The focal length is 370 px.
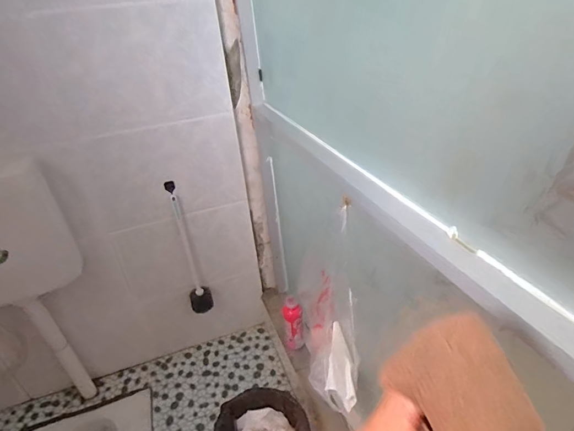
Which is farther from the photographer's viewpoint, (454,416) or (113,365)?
(113,365)

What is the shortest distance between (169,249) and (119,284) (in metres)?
0.211

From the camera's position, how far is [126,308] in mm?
1350

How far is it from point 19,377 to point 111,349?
288 mm

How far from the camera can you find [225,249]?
1372mm

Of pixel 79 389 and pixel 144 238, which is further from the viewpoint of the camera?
pixel 79 389

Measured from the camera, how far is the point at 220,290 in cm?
145.7

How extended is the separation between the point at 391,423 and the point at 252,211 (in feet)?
3.535

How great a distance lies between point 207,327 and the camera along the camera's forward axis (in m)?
1.513

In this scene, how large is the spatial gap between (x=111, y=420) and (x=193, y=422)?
0.336 metres

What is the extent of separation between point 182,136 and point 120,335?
0.793 m

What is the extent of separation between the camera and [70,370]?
4.411 feet

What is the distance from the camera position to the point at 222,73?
108.0 cm

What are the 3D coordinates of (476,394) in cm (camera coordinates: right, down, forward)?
(12.4, 11.7, 24.3)

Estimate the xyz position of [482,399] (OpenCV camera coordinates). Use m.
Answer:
(0.127, 0.119, 0.240)

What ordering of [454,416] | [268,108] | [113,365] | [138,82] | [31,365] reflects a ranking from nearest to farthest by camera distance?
1. [454,416]
2. [138,82]
3. [268,108]
4. [31,365]
5. [113,365]

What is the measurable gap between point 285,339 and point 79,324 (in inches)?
28.03

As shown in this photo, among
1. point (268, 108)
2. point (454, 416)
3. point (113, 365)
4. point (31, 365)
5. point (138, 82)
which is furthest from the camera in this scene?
point (113, 365)

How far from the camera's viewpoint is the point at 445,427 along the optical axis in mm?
233

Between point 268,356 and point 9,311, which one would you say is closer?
point 9,311

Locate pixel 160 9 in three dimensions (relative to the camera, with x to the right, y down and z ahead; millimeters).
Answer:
(-334, -543, 977)

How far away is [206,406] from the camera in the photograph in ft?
4.263

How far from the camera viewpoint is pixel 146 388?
1403 mm
